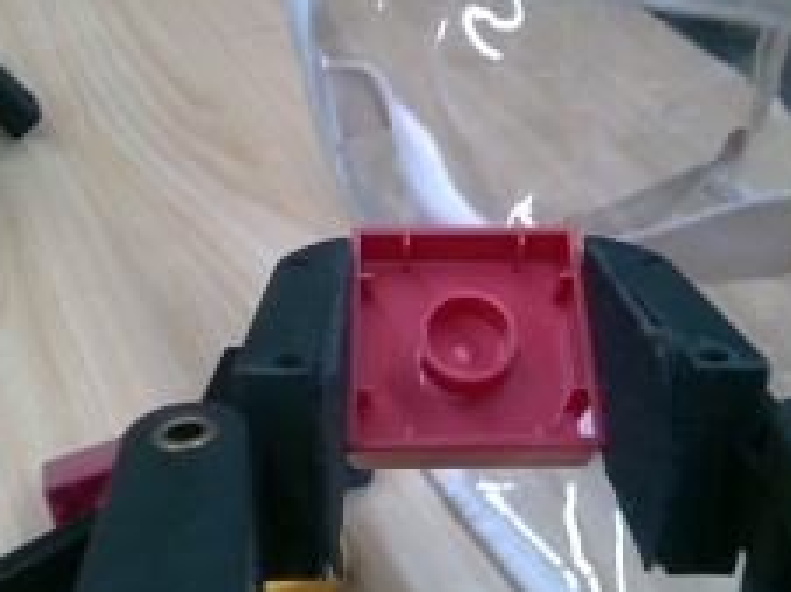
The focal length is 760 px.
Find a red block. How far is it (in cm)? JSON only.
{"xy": [470, 390], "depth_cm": 9.2}
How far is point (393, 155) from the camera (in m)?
0.236
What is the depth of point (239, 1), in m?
0.493
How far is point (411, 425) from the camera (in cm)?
9.3
